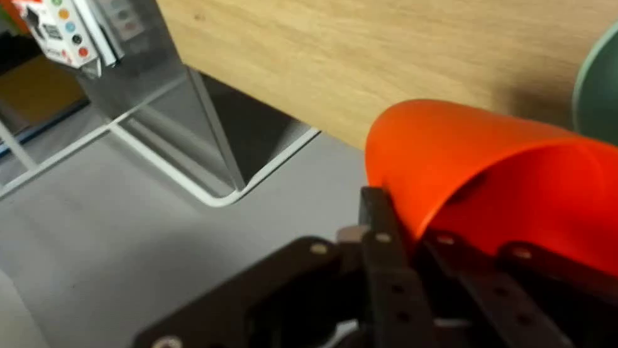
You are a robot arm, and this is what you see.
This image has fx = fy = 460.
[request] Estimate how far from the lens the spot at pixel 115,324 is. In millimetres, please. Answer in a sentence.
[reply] From the lens, the spot at pixel 115,324 is about 935 mm away.
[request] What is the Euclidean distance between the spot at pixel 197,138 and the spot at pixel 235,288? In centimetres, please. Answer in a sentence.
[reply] Going straight from the spot at pixel 197,138 to the spot at pixel 235,288 covers 92.9 cm.
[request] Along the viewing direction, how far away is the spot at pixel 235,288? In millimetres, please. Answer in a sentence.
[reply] The spot at pixel 235,288 sits 103 mm from the camera.
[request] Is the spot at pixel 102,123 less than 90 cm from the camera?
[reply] no
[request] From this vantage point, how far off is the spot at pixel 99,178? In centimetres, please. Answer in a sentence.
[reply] Looking through the camera, the spot at pixel 99,178 is about 128.7 cm away.
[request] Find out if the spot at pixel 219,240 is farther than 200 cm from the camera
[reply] no
